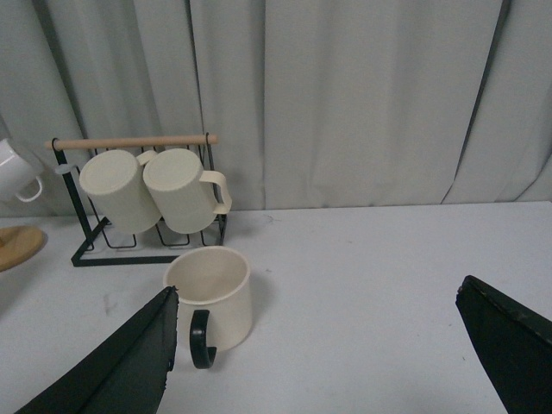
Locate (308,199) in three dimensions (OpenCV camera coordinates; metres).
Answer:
(0.060, -0.021, 0.642)

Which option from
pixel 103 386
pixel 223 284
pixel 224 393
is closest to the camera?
pixel 103 386

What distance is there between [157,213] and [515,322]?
1.519 feet

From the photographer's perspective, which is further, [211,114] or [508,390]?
[211,114]

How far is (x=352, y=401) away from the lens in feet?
1.101

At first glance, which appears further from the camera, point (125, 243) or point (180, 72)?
point (125, 243)

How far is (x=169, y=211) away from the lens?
456 mm

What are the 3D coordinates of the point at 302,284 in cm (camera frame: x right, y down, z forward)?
(3.6, 10.2, 48.0)

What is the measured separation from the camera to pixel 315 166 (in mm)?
594

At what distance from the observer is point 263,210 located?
2.148 ft

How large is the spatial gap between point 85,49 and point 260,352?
1.518 feet

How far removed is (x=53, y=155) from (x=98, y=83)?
6.35 inches

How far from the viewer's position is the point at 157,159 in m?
0.449

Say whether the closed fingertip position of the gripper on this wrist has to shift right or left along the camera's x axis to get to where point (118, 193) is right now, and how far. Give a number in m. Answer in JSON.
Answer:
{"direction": "left", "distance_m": 0.204}

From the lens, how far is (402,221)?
0.614 metres

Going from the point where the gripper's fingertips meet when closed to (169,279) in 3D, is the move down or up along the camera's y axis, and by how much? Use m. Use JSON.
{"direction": "down", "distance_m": 0.054}

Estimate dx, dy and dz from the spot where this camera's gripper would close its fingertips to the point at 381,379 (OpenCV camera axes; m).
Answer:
(0.102, 0.153, 0.254)

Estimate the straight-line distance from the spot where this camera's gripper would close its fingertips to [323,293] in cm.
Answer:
37.9

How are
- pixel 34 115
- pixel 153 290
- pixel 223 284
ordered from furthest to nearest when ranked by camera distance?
pixel 34 115
pixel 153 290
pixel 223 284

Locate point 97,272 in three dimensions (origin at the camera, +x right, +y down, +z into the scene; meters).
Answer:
(-0.269, 0.093, 0.512)

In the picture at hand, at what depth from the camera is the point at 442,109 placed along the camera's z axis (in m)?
0.532

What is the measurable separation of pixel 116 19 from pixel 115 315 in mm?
391

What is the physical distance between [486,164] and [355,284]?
333mm

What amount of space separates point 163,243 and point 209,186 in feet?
0.479

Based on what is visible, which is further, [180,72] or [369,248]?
[369,248]

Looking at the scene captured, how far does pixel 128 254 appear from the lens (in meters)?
0.542

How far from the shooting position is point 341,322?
42.1cm
